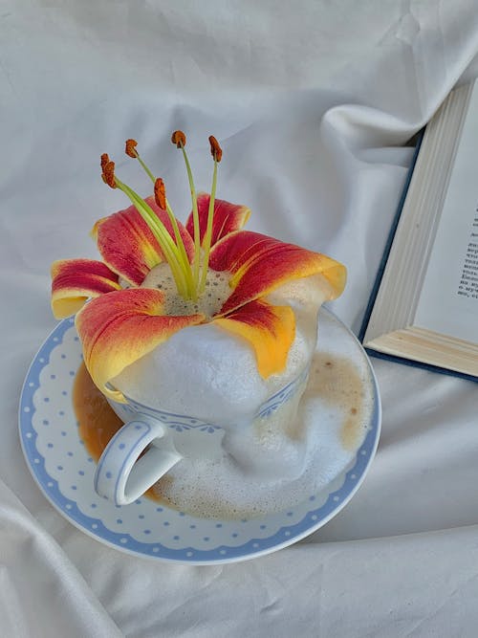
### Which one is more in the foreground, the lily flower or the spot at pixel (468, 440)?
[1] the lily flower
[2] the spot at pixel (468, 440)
1

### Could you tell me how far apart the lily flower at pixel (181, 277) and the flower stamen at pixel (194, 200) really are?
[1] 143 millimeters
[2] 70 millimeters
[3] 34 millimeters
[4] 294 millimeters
3

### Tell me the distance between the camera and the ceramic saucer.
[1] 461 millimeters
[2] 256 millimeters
1

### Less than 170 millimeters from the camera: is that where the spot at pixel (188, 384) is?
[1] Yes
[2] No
2

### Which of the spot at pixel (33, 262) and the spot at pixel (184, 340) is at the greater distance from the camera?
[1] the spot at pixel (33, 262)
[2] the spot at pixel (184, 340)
1

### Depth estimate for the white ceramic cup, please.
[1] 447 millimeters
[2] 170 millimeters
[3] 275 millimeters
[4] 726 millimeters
1

